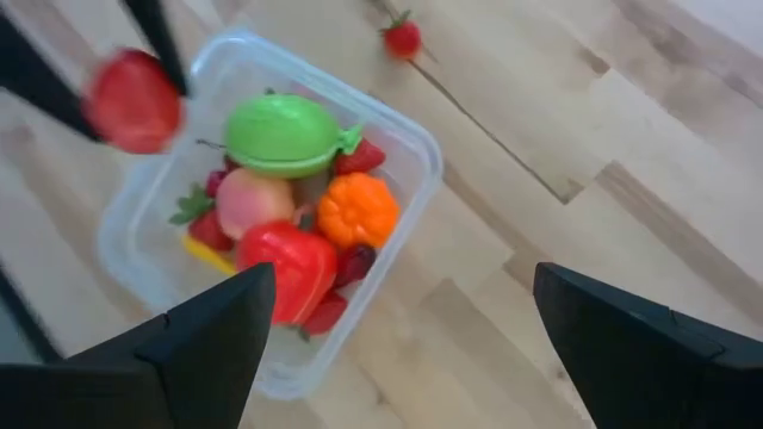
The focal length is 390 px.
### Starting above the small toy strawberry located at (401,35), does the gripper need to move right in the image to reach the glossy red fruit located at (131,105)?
no

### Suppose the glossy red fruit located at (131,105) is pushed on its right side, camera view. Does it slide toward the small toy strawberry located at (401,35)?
no

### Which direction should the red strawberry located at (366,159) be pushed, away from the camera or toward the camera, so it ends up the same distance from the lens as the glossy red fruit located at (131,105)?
toward the camera

